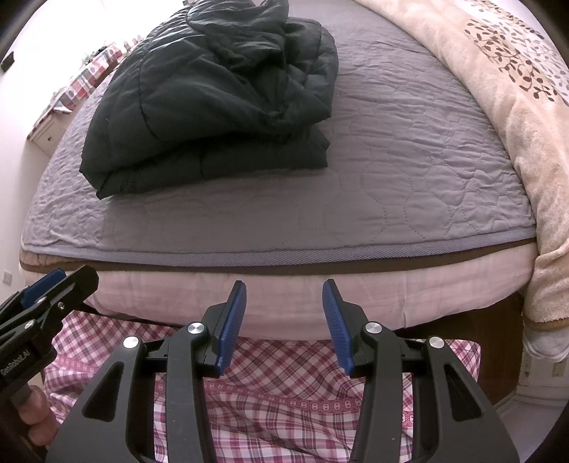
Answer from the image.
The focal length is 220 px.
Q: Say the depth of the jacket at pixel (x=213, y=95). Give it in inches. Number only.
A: 4.9
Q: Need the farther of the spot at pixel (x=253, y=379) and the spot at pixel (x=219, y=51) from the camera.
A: spot at pixel (x=253, y=379)
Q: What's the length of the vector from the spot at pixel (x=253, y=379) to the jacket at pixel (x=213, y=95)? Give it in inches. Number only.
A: 10.6
